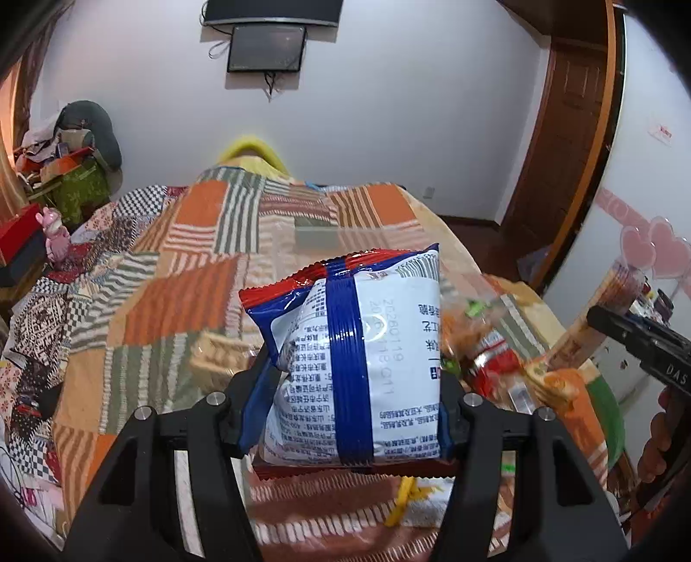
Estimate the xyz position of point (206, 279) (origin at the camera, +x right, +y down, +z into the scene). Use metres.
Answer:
(-0.205, 0.000, 0.350)

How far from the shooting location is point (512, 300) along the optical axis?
381 millimetres

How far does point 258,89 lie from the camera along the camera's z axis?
44.50 inches

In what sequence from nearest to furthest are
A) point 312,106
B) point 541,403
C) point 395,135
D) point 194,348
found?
point 194,348 → point 541,403 → point 312,106 → point 395,135

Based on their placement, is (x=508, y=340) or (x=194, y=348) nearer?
(x=194, y=348)

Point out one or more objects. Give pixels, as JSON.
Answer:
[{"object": "red box", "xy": [21, 242]}]

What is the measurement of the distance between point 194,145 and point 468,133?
6.032 ft

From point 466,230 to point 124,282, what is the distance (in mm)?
2268

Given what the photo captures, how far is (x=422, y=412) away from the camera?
0.223 feet

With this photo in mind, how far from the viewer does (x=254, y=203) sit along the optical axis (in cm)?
62.4

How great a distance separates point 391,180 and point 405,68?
0.79 meters

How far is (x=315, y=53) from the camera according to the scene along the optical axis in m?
1.06

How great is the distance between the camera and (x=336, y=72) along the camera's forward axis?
3.838 feet

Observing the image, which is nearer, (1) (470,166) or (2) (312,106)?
(2) (312,106)

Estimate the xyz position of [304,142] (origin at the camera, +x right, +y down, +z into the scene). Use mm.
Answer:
(-250, -812, 1416)

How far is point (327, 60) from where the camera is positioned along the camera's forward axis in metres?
1.11

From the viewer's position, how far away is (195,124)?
1.14 meters

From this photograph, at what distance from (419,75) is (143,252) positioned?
1713mm
